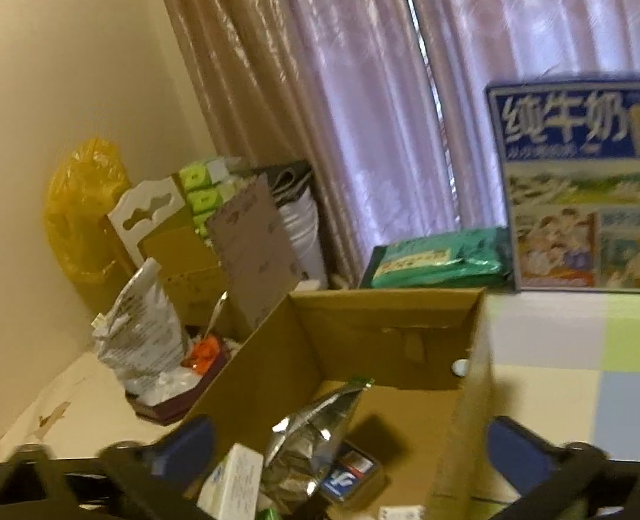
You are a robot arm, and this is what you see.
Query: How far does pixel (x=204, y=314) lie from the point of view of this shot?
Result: 123 cm.
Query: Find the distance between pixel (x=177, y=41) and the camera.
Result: 174 cm.
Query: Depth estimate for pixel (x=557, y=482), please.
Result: 7 cm.
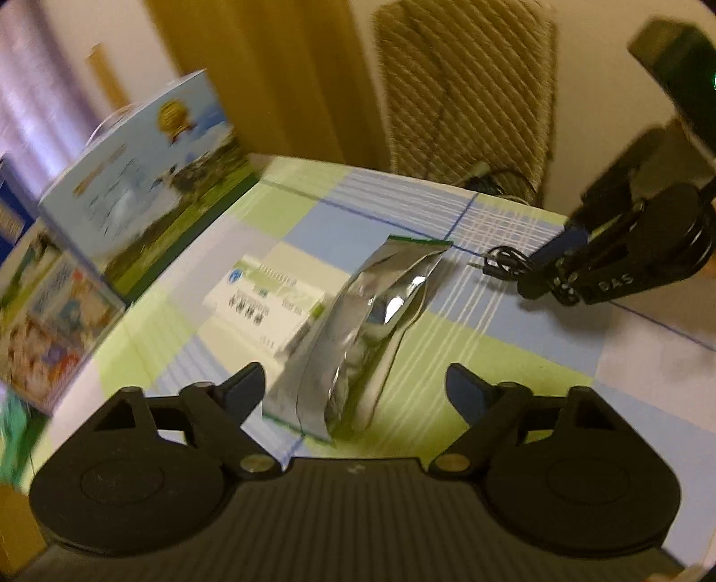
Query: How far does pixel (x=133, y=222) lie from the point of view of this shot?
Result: 36 cm.
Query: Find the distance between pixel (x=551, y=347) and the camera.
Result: 22 cm.
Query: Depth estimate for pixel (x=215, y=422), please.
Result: 8 cm.
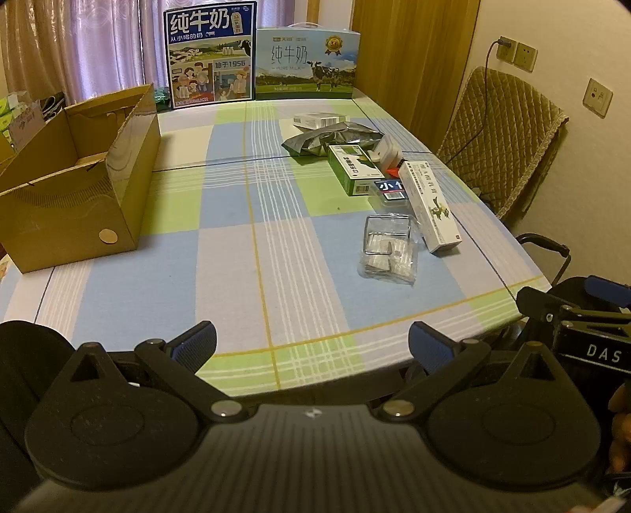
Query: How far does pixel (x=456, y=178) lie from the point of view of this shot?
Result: 51 cm.
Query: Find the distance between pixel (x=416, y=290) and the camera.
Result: 32 cm.
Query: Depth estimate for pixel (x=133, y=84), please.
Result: 125 cm.
